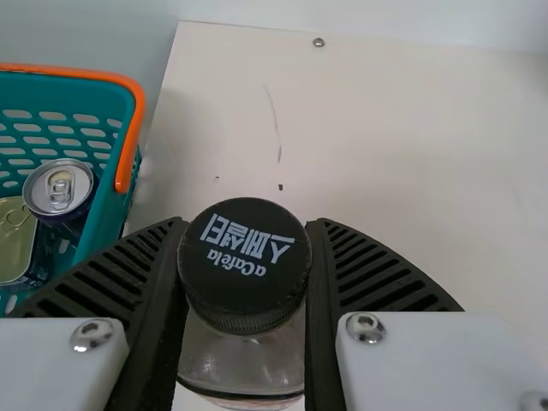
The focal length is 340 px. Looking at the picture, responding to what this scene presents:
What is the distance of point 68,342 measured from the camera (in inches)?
2.52

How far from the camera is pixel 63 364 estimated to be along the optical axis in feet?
0.197

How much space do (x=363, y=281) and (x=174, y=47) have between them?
376 mm

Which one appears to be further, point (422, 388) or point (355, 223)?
point (355, 223)

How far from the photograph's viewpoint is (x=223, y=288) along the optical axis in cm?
9.3

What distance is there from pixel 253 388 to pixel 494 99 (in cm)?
41.3

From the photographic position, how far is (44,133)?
1.144 ft

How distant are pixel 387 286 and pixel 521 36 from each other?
47.0 centimetres

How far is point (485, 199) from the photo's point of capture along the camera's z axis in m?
0.315

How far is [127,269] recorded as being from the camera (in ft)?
0.314

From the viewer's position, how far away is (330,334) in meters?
0.075

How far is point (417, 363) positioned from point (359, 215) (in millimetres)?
242

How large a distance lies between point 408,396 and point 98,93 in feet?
1.078

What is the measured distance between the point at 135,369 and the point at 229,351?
0.146 feet

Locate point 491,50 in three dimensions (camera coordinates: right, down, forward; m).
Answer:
(0.276, -0.190, 0.418)

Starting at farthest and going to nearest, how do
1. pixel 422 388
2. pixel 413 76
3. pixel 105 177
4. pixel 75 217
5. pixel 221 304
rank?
1. pixel 413 76
2. pixel 75 217
3. pixel 105 177
4. pixel 221 304
5. pixel 422 388

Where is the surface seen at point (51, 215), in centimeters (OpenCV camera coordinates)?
(-17.6, 1.2, 26.3)

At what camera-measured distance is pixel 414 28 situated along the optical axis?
399 millimetres

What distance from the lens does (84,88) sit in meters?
0.297

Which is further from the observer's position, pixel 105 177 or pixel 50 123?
pixel 50 123

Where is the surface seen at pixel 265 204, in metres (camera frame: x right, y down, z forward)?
(-0.003, 0.001, 0.110)

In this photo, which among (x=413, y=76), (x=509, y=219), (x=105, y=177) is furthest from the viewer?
(x=413, y=76)

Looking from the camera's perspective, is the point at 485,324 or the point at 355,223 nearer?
the point at 485,324
